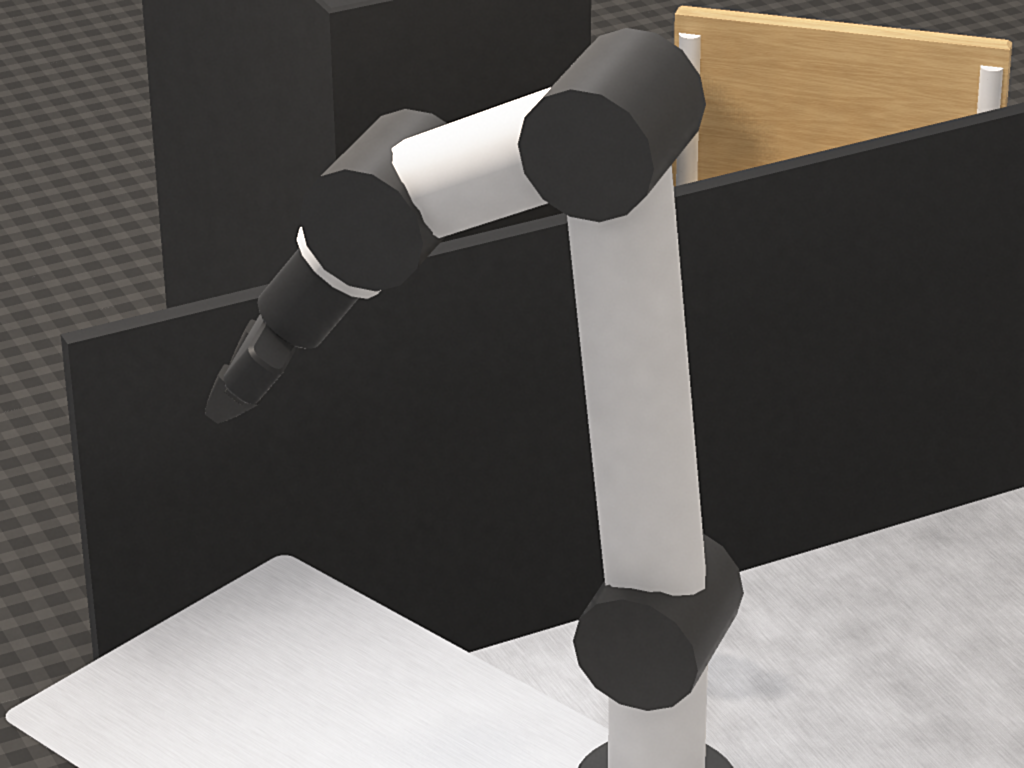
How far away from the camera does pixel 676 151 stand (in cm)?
212.6

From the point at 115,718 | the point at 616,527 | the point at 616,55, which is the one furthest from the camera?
the point at 115,718

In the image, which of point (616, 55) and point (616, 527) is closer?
point (616, 55)

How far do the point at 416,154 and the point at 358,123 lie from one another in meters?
1.11

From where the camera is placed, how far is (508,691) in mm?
2580

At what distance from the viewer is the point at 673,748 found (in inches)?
92.74

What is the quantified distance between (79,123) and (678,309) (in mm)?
3398

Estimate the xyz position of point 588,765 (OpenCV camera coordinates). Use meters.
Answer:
(0.062, 0.310, 2.435)

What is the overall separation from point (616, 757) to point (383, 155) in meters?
0.52

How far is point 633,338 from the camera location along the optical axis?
217.4 cm

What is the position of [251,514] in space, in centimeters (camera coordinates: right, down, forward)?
(-25.2, 12.6, 289.2)

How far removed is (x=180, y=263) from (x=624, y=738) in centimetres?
175.0

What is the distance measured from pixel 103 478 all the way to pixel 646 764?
2.246 feet

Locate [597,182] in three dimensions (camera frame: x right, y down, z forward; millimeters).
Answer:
(60, -141, 2098)

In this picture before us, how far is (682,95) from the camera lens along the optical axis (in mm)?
2122

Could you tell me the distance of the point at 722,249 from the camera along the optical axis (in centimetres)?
300.3

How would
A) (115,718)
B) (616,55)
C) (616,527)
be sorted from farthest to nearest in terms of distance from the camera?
(115,718), (616,527), (616,55)

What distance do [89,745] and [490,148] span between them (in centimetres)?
68.5

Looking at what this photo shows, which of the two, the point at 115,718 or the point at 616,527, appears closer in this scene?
the point at 616,527

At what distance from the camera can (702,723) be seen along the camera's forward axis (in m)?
2.37

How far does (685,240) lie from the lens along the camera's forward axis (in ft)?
9.76

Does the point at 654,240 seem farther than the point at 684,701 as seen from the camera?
No

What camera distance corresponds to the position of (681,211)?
2957 mm
